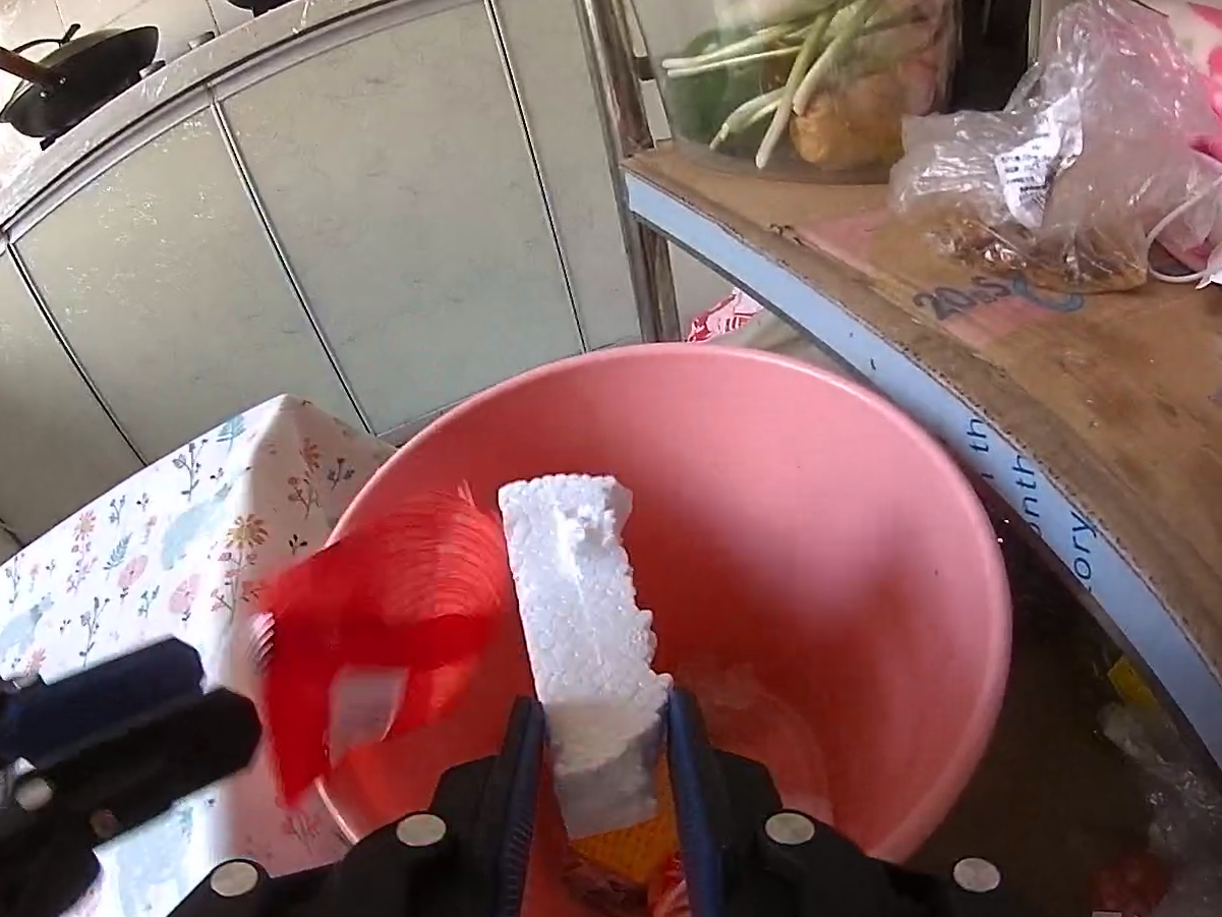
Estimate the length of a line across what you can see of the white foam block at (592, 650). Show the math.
Real size ≈ 2.6 cm
Endpoints: (531, 663), (654, 637)
Size in the image = sqrt((654 - 531)^2 + (663 - 637)^2) = 126 px
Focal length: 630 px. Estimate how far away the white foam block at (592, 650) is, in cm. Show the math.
Distance from the camera = focal length * real size / size in the image = 630 * 2.6 / 126 = 13.0 cm
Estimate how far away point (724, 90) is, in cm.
28.2
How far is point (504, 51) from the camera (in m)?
0.649
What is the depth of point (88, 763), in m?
0.076
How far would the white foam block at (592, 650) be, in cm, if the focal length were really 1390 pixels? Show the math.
Distance from the camera = focal length * real size / size in the image = 1390 * 2.6 / 126 = 28.7 cm
